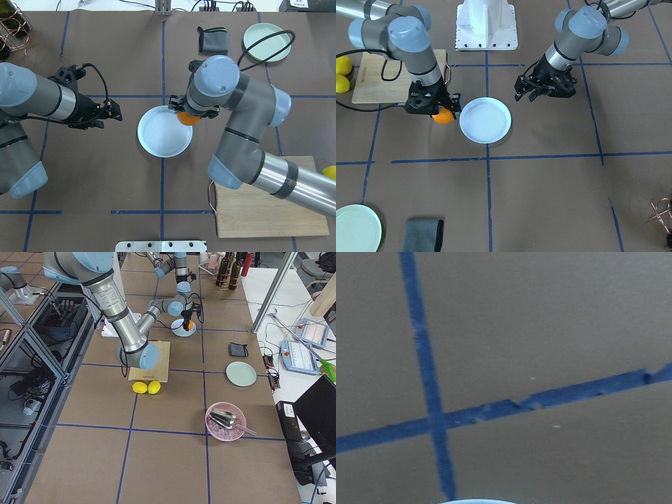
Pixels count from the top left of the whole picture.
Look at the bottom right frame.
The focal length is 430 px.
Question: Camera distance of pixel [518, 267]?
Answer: Around 10.8 inches.

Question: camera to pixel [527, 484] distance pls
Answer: Around 9.6 inches.

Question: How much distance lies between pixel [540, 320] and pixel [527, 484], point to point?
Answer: It's about 3.9 inches.

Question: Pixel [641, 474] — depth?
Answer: Looks like 9.1 inches.

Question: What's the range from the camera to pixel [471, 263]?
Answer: Approximately 11.1 inches.

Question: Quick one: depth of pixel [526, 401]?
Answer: 10.0 inches from the camera.

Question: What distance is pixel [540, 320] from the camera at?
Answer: Roughly 10.4 inches.

